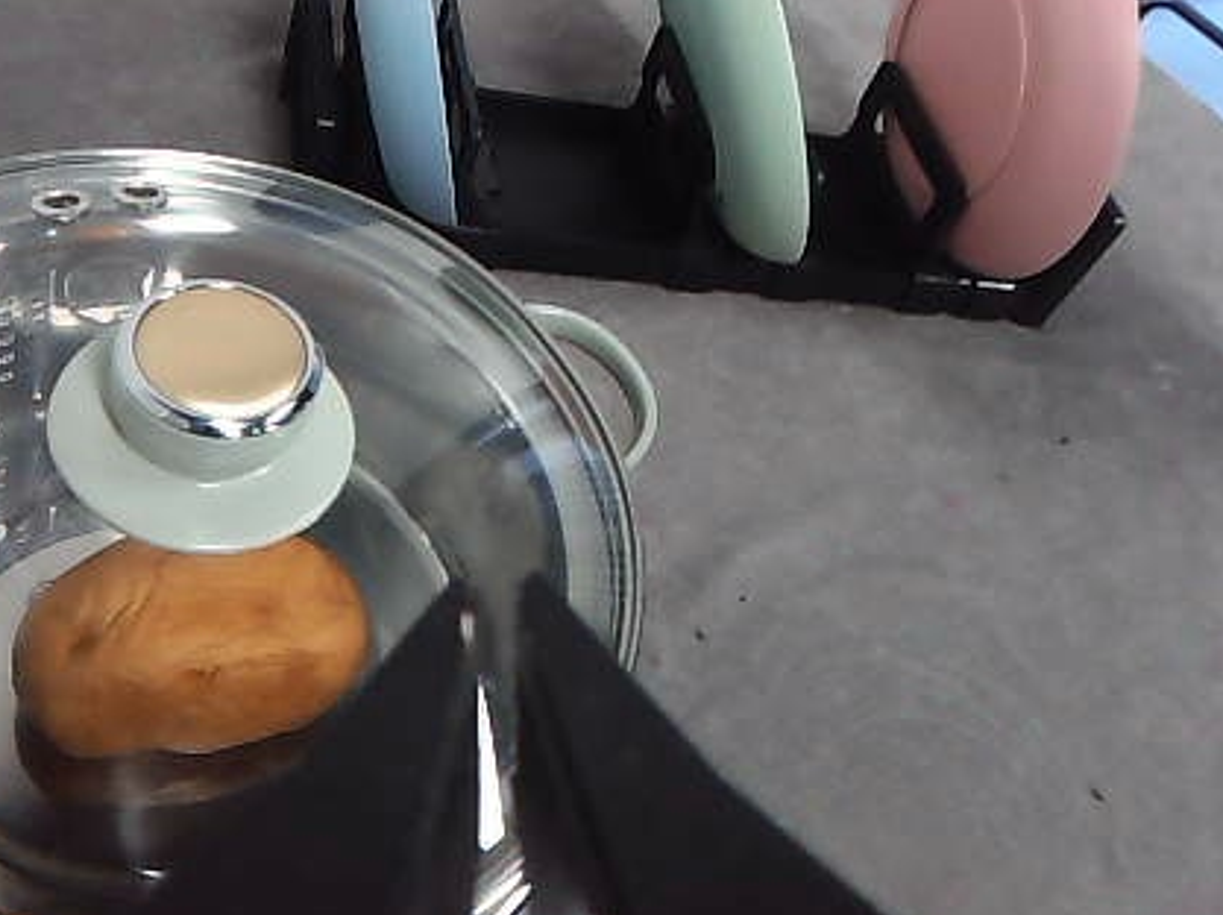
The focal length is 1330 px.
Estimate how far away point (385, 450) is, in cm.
45.4
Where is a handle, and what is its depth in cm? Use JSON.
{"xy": [558, 324], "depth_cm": 44.0}
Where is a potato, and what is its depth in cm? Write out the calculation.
Pixel: (148, 649)
Endpoints: (15, 651), (367, 645)
Size in the image = √((367 − 15)² + (651 − 645)²) = 352 px
Physical size ≈ 9.4 cm
Distance from the camera = focal length × physical size ÷ size in the image = 1330 × 9.4 ÷ 352 = 35.5 cm
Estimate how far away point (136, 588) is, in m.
0.356
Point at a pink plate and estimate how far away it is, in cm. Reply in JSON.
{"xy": [1016, 39], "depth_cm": 60.1}
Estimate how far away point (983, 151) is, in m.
0.629
